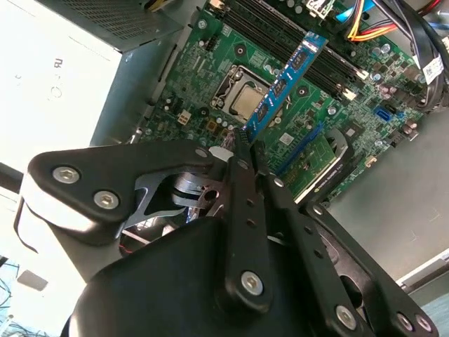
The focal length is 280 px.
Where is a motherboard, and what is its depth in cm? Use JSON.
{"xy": [349, 110], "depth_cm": 29.0}
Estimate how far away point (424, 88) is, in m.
0.267
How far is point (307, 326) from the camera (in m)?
0.069
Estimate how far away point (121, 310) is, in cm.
5.4
